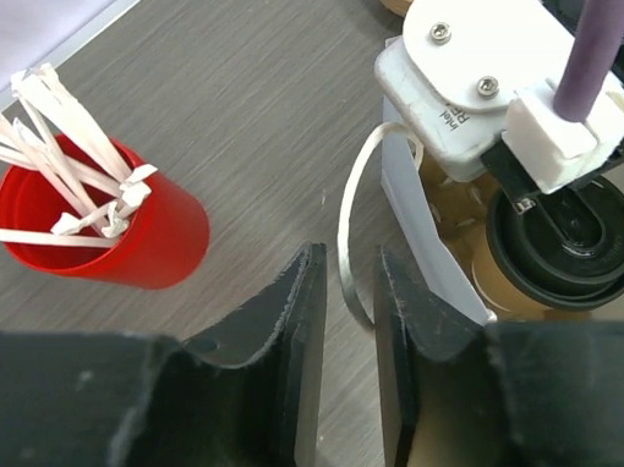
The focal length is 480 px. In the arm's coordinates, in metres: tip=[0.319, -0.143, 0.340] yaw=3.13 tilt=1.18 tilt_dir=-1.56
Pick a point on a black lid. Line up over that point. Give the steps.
Black lid: at (570, 253)
Where the gripper would land: (367, 316)
Error right in the image ≈ 0.115 m
Error up in the image ≈ 0.019 m
Image right, in the arm's axes = (cos(yaw), sin(yaw)) = (cos(3.13), sin(3.13)) = (-1.000, 0.012)
Image up, in the arm's axes = (-sin(yaw), cos(yaw)) = (-0.012, -1.000)
Move = error right × image right + error up × image up = 0.115 × (-1.000, 0.012) + 0.019 × (-0.012, -1.000) = (-0.115, -0.018) m
Target = tip + move = (0.319, -0.143) + (-0.115, -0.018) = (0.204, -0.161) m
Length of the move = √((-0.115)² + (-0.018)²) = 0.116 m
Lined up to begin with (within 0.02 m)? 0.116 ≥ 0.02, so no
